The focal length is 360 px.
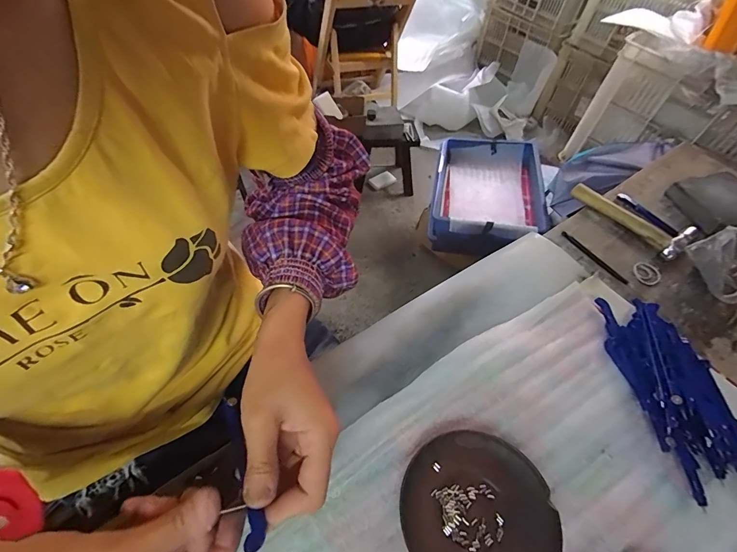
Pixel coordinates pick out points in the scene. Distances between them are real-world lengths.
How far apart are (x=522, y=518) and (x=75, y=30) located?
1.318 ft

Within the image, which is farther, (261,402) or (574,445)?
(574,445)

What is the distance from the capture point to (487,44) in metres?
1.741

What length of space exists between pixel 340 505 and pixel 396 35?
155.1cm

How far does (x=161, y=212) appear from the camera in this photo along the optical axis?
22.6 cm

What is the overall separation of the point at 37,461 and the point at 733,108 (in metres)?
1.383

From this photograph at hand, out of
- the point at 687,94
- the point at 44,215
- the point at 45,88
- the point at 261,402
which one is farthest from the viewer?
the point at 687,94

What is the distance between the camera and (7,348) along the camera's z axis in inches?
8.38

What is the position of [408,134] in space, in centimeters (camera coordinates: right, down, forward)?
(13.9, -49.1, 126.0)

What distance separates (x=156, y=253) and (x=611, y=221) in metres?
0.540

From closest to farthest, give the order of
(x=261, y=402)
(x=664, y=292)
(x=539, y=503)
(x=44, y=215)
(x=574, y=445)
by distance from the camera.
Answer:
(x=44, y=215)
(x=261, y=402)
(x=539, y=503)
(x=574, y=445)
(x=664, y=292)

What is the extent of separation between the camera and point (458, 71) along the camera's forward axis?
1.717 metres

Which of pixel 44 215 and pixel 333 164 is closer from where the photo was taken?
pixel 44 215

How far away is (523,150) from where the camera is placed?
1123 mm

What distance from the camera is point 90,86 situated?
17.3 cm

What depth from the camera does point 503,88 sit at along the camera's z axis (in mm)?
1658

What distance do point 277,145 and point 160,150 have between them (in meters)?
0.082

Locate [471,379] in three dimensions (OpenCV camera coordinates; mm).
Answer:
(96, 96, 339)

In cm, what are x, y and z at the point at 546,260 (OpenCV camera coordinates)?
(21.5, -1.9, 44.1)

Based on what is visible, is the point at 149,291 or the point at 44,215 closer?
the point at 44,215

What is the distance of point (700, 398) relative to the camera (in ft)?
1.085

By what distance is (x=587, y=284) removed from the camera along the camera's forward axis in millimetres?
424

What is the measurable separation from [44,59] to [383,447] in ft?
1.057
